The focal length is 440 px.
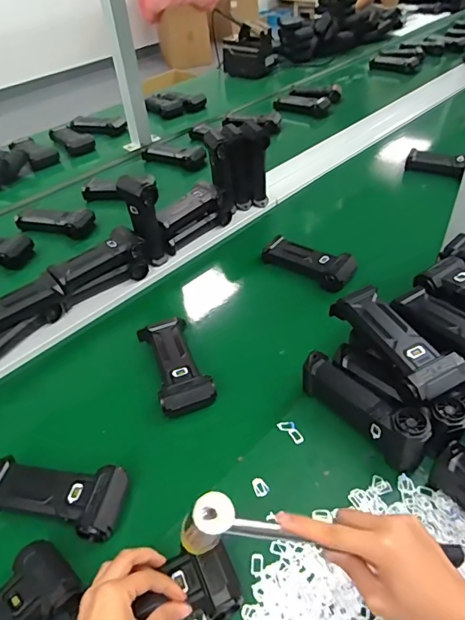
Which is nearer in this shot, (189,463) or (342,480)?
(342,480)

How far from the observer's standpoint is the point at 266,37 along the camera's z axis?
4.868 ft

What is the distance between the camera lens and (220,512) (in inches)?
13.20

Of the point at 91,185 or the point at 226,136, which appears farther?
the point at 91,185

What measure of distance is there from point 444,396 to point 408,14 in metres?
2.188

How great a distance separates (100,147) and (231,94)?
0.629 meters

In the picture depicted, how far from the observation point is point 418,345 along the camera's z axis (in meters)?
0.488

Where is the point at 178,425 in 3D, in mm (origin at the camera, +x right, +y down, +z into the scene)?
(-98, 207, 799)

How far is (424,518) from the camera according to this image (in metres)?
0.447

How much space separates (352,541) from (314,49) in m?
1.759

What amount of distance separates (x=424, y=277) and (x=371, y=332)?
0.136 m

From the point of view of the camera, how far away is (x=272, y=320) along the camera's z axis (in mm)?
784

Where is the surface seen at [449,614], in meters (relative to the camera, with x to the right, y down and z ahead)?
(0.150, 0.210, 0.307)

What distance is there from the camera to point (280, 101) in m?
1.304

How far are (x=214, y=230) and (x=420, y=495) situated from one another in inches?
22.94

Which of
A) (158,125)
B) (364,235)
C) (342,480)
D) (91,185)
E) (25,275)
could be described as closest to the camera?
(342,480)

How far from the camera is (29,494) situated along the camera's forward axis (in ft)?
1.596

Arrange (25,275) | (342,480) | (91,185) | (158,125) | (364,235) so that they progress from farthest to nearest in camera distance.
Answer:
(364,235) → (158,125) → (91,185) → (25,275) → (342,480)

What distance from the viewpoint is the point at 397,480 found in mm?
484

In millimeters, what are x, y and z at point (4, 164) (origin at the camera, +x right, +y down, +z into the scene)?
(-543, -346, 1059)

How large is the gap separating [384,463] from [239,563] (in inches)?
7.49

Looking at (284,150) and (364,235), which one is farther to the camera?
(364,235)

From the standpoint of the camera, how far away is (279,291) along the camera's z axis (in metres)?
0.777
